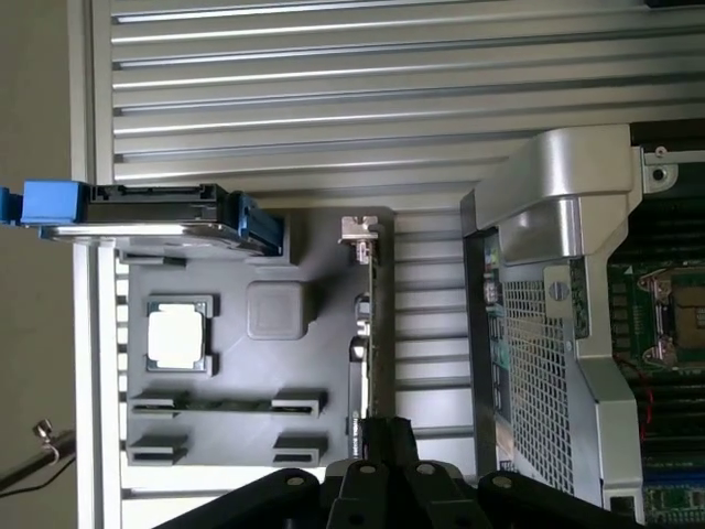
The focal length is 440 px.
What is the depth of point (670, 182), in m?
0.19
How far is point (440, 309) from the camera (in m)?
0.35
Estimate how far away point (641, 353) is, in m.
0.33
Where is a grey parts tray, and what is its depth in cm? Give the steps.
Location: (270, 405)
Opposite edges: (130, 337), (393, 337)
Size in the image = 393 - 130 = 263 px
True size: about 21.4 cm
Depth = focal length * true size / size in the image = 440 * 21.4 / 263 = 35.8 cm
